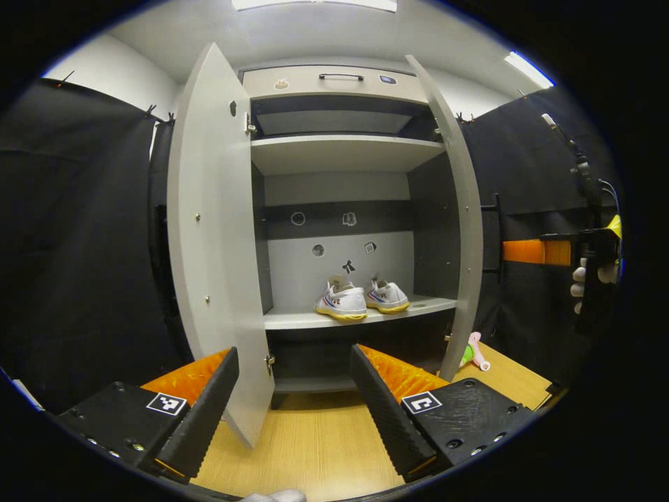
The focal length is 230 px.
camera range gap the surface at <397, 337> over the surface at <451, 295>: 174 millimetres
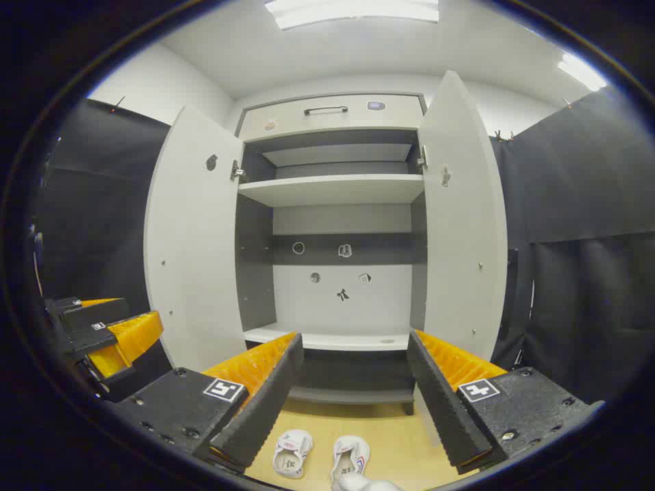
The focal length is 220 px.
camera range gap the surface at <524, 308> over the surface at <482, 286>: 549 millimetres
